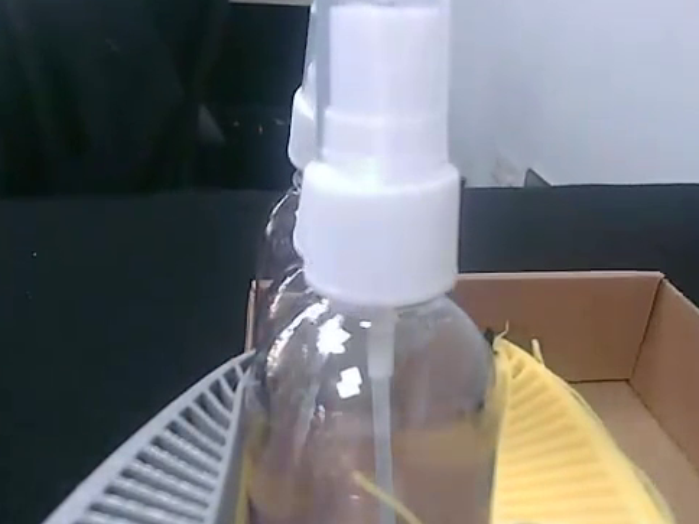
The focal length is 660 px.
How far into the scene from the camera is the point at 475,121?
156.7cm

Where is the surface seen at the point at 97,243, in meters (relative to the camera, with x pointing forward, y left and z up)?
(0.357, 0.136, 0.010)

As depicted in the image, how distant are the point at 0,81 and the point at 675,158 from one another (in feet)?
2.73

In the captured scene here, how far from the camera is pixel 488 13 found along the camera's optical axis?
4.671 feet

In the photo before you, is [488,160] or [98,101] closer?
[98,101]

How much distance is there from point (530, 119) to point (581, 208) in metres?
0.93

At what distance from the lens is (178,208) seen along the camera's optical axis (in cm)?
39.8

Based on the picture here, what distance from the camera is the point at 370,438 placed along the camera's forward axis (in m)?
0.10

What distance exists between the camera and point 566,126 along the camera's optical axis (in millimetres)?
1176

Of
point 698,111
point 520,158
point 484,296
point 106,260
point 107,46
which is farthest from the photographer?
point 520,158

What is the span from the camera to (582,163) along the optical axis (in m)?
1.14

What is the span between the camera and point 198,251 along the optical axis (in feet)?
1.17

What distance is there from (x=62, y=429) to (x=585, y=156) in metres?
1.05

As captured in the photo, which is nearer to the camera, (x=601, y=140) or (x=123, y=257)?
(x=123, y=257)

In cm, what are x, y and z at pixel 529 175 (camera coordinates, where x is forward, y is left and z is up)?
(132.5, -36.8, 17.7)

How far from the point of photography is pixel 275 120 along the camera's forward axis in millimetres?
1604

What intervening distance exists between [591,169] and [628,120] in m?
0.12

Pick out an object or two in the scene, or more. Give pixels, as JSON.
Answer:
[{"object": "capped bottle", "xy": [354, 338]}]
